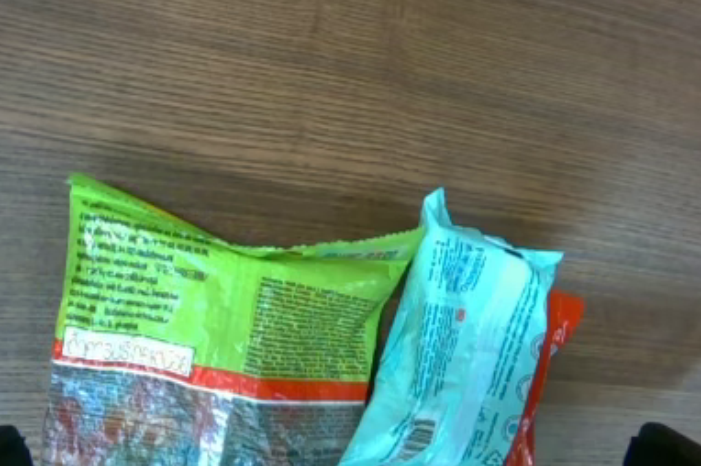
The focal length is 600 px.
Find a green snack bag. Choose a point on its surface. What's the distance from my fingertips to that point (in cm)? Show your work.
Where the fingertips would meet: at (327, 458), depth ≈ 9.5 cm
Green snack bag: at (213, 345), depth ≈ 23.0 cm
Ahead = object depth - fingertip depth = 23.0 - 9.5 = 13.5 cm
Right of the fingertips ≈ -4.5 cm
Down from the fingertips ≈ 0.4 cm
Total distance = √(ahead² + right² + down²) = √(13.5² + (-4.5)² + 0.4²) = 14.2 cm
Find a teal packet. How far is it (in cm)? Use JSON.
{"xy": [437, 428], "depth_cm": 24.8}
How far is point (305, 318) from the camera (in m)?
0.24
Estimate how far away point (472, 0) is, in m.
0.28
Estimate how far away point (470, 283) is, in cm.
25.1
